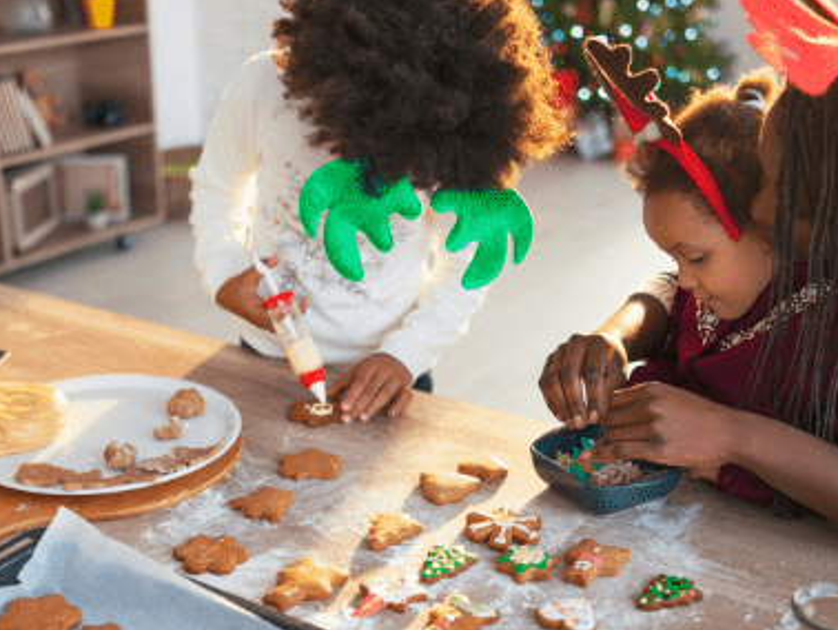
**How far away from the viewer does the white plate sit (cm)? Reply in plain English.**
The white plate sits about 159 cm away.

